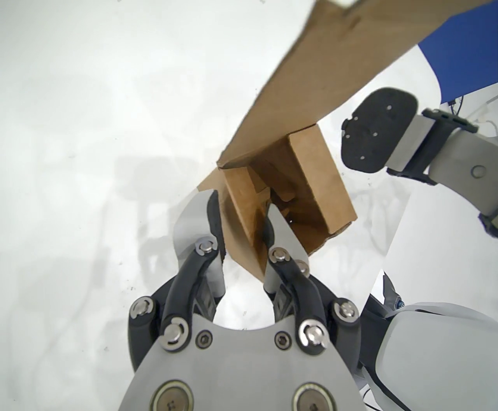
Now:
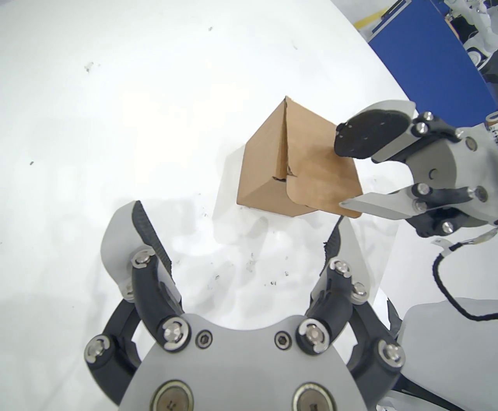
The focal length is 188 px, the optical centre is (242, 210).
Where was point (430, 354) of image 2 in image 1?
[412, 369]
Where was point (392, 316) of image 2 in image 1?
[387, 290]
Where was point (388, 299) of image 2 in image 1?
[385, 274]
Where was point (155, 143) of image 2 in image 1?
[49, 208]
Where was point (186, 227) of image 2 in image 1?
[109, 308]
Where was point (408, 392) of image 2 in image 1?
[387, 395]
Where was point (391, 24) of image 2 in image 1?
out of view
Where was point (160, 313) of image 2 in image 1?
on the gripper
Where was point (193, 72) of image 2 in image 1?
[94, 78]
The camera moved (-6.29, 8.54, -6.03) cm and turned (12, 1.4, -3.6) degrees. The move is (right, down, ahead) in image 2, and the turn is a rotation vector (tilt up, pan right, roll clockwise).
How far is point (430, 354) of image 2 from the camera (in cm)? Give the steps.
Match in image 1: (412, 369)
Lens distortion: too large to triangulate
Depth by eye ≈ 27.3 cm
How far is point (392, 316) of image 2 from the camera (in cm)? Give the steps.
Match in image 1: (387, 290)
Lens distortion: too large to triangulate
Depth by eye ≈ 76.7 cm
